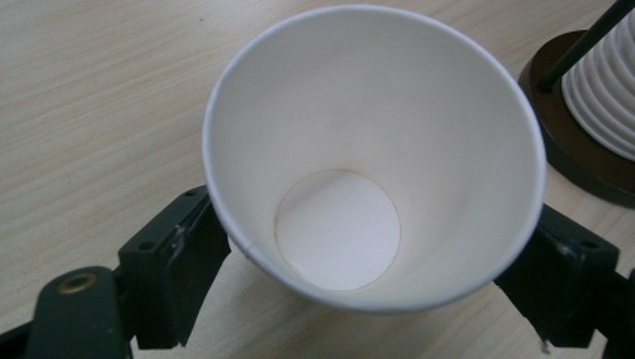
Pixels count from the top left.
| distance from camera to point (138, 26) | 18.5 centimeters |
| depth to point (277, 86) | 8.3 centimeters |
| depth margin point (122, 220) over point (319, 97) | 4.5 centimeters |
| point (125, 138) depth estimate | 15.3 centimeters |
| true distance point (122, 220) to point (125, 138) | 4.1 centimeters |
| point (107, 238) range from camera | 13.3 centimeters |
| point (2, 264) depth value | 12.7 centimeters |
